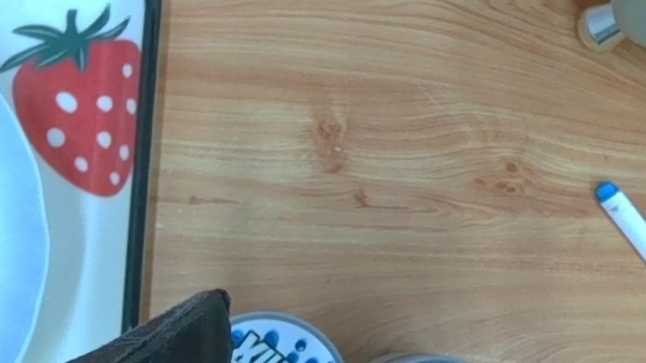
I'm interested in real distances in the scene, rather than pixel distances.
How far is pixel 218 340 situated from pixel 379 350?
0.214m

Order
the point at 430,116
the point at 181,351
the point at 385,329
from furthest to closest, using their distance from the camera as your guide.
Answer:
the point at 430,116 → the point at 385,329 → the point at 181,351

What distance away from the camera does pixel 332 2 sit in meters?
0.381

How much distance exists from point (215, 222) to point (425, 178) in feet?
0.332

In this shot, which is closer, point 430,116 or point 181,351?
point 181,351

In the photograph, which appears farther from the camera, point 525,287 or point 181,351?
point 525,287

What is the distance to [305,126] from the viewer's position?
14.43 inches

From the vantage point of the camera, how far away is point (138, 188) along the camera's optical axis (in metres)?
0.344

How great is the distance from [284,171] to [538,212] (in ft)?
0.418

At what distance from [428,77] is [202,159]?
0.117 meters

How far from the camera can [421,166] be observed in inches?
14.51

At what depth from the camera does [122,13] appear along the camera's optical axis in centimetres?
36.2

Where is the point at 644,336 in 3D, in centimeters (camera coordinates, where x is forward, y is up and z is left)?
(36.1, -7.9, -16.4)

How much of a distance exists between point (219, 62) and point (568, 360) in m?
0.222

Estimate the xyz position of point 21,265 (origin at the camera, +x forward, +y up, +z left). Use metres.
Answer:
(0.300, -0.032, 0.111)

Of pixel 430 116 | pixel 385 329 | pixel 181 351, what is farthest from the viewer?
pixel 430 116

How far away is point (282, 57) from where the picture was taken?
0.373 meters

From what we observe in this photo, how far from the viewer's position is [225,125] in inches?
14.29

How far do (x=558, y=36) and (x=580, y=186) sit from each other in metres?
0.082

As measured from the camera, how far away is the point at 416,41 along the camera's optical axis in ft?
1.253

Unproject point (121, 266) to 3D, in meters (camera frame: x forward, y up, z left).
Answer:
(0.340, -0.037, 0.085)

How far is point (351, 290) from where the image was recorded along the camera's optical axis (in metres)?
0.352
